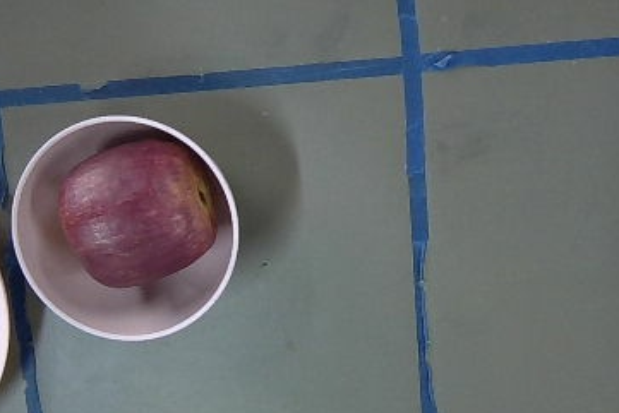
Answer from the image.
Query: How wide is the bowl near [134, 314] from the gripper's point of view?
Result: about 4.6 inches
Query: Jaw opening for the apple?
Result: about 3.0 inches
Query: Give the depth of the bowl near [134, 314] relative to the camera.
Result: about 17.3 inches
